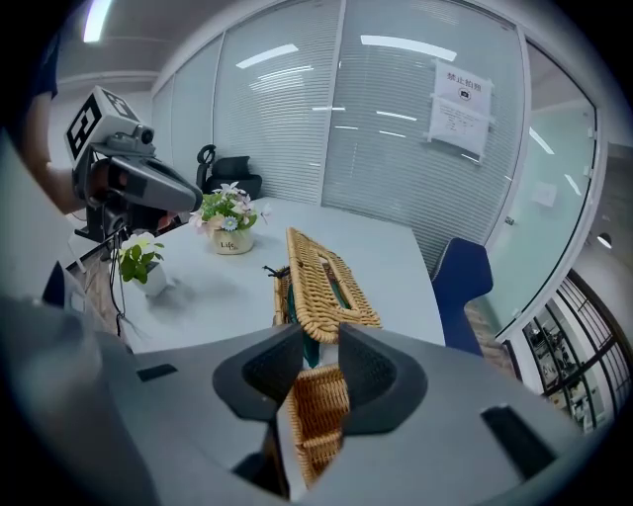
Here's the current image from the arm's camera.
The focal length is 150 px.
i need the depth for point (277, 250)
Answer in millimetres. 460 millimetres
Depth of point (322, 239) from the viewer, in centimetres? 55.1 centimetres
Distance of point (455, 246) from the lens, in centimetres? 58.8 centimetres
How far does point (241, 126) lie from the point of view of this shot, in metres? 0.850 metres
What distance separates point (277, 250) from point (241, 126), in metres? 1.117 metres
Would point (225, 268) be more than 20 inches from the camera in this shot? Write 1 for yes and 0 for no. 0
